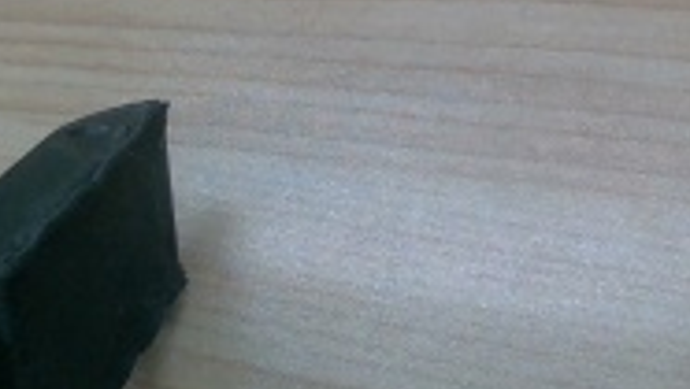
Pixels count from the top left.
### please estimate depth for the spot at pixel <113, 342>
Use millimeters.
80

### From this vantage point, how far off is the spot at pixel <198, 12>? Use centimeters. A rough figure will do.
12

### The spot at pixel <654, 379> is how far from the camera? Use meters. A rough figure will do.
0.10

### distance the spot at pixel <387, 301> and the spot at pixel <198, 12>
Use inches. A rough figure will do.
2

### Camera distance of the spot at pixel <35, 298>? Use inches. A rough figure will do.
3

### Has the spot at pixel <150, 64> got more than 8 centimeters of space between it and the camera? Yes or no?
Yes

